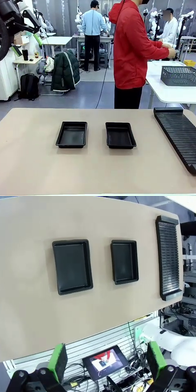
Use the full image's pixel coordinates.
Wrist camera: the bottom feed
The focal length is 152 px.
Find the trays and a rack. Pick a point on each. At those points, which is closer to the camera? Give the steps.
Trays: pixel (72, 267), depth ≈ 55.6 cm
Rack: pixel (169, 257), depth ≈ 81.7 cm
Comparison: 55.6 < 81.7
Answer: trays
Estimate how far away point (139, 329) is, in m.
0.999
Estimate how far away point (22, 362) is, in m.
0.635
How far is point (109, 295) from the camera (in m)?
0.671
